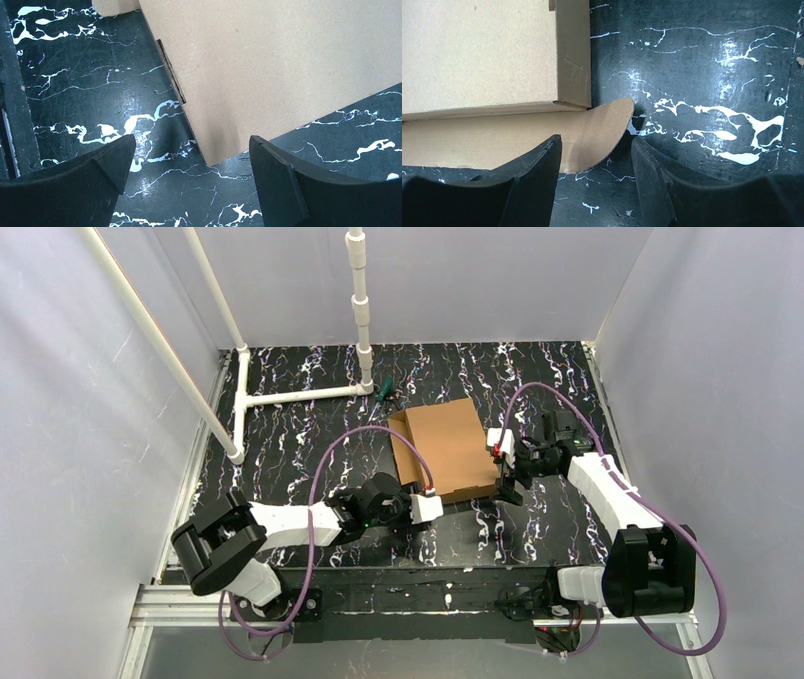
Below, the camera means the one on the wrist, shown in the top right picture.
does the box at pixel (478, 52) fall within 0.2 m of gripper tips
Return a boolean.

true

